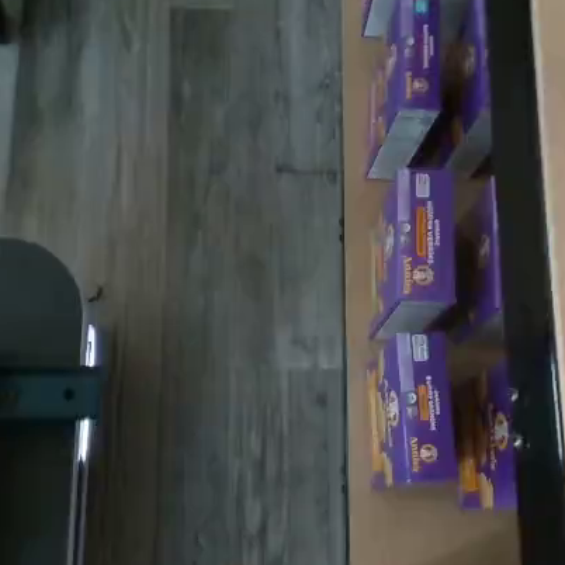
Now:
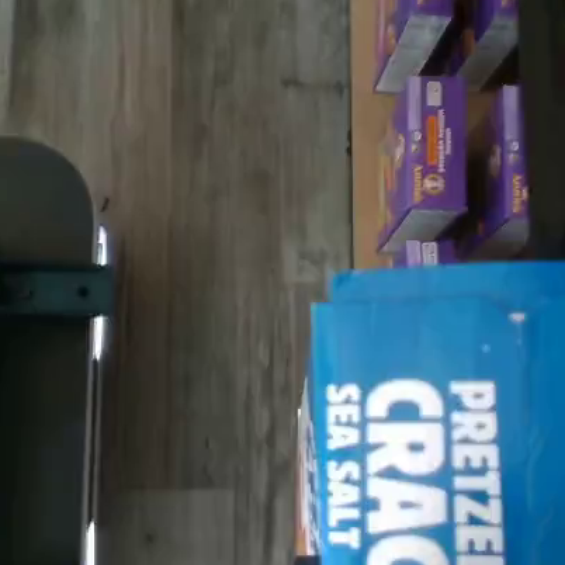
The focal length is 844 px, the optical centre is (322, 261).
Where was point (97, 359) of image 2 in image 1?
[83, 461]
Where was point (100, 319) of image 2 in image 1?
[86, 421]
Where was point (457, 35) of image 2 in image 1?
[445, 127]
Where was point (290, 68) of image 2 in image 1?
[284, 155]
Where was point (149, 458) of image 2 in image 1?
[140, 555]
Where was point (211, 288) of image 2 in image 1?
[204, 377]
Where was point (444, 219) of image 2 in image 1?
[434, 311]
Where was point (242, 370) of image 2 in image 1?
[235, 461]
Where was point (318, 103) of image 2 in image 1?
[312, 190]
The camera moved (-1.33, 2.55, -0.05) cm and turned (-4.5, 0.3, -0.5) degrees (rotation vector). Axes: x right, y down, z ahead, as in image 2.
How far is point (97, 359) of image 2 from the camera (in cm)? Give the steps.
Match in image 1: (83, 461)
Lens distortion: small
Without the rotation = (83, 461) rotated by (4.5, -0.3, 0.5) degrees = (80, 390)
Parallax in y = 390 - 359 = 31 px
Pixels from centre = 390 - 261 = 129 px
Depth = (focal length · move down - pixels from centre · move ahead) / parallax = (844 · 2.55 - 129 · (-0.05)) / 31 = (2152.2 - (-6.45)) / 31 = 2158.65 / 31 = 69.6 cm
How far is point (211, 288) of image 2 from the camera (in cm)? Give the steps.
Match in image 1: (204, 377)
Lens distortion: small
Without the rotation = (204, 377) rotated by (4.5, -0.3, 0.5) degrees = (200, 309)
Parallax in y = 309 - 288 = 21 px
Pixels from centre = 309 - 261 = 48 px
Depth = (focal length · move down - pixels from centre · move ahead) / parallax = (844 · 2.55 - 48 · (-0.05)) / 21 = (2152.2 - (-2.4)) / 21 = 2154.6 / 21 = 102.6 cm
